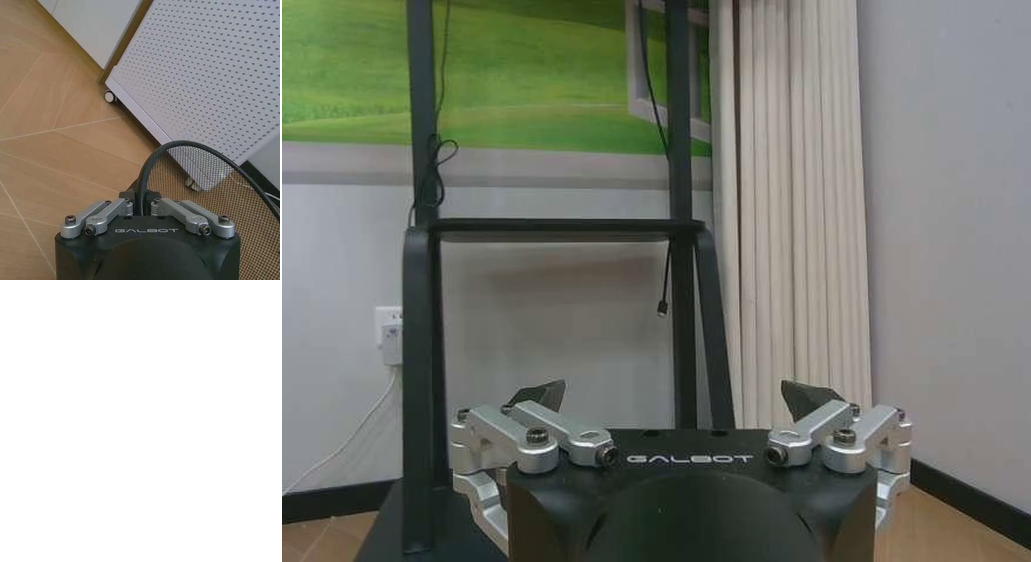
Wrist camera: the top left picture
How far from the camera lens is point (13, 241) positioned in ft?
1.291

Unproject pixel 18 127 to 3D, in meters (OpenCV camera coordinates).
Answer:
(-0.315, -0.033, 0.579)

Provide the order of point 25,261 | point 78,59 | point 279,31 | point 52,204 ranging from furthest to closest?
point 78,59, point 279,31, point 52,204, point 25,261

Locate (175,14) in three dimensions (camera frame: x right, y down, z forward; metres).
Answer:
(0.105, -0.374, 0.693)

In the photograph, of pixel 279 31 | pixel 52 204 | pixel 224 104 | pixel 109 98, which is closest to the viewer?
pixel 52 204

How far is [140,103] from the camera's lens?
81.7 cm

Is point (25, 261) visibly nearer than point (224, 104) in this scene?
Yes

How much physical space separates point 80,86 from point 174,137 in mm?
414

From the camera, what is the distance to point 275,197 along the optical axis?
42.96 inches

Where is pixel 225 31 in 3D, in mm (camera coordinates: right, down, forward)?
(228, -290, 627)

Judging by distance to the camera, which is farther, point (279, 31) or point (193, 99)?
point (193, 99)

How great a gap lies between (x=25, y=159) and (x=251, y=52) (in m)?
0.623

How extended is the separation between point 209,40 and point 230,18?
72 millimetres

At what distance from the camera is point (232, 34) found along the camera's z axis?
0.620 m

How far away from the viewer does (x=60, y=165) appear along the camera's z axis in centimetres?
57.2

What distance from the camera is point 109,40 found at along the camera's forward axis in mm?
878

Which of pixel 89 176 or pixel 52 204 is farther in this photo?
pixel 89 176

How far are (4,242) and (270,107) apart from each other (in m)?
0.669

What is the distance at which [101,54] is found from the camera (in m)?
0.914

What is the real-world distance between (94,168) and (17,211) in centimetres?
23.7

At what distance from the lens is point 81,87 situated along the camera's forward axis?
2.903 feet

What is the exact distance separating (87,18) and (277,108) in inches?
30.12

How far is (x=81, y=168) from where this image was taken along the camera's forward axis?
0.605 metres
